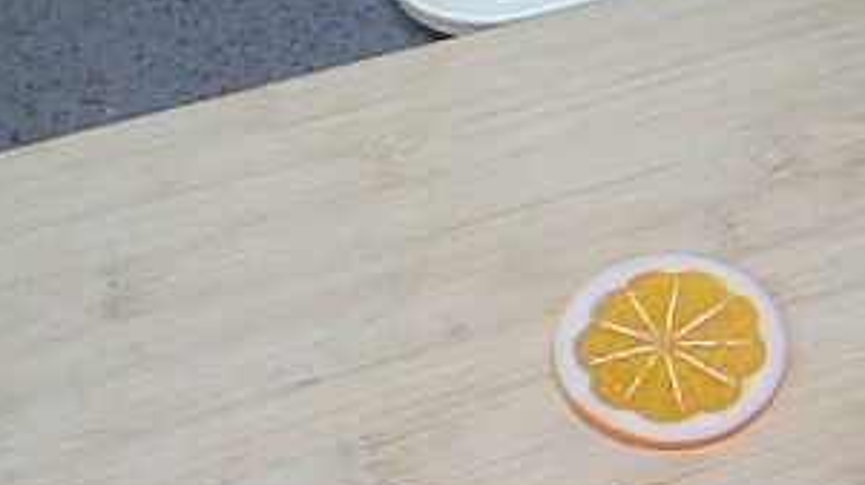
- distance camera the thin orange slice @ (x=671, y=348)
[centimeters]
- approximately 34 centimeters
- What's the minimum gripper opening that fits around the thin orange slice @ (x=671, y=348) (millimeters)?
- approximately 56 millimeters
